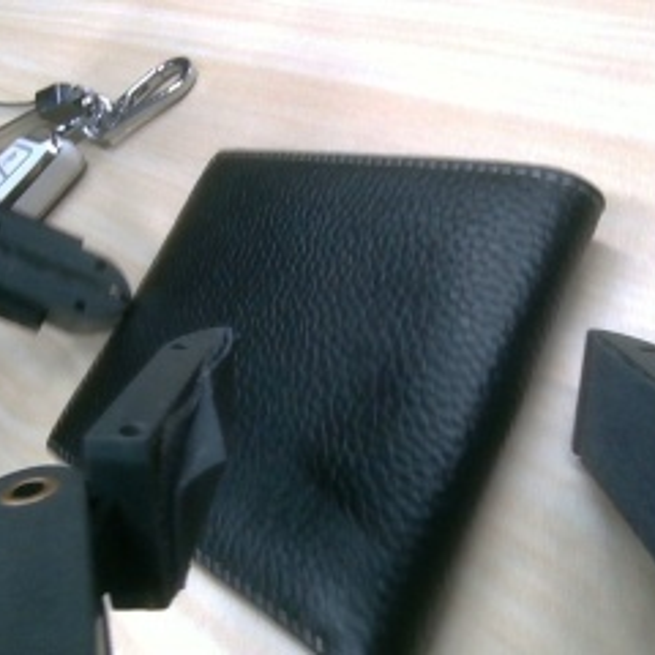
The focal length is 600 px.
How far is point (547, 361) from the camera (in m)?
0.12
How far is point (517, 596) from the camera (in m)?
0.11
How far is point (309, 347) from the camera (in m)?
0.13
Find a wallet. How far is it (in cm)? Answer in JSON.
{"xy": [377, 266], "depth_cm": 13.4}
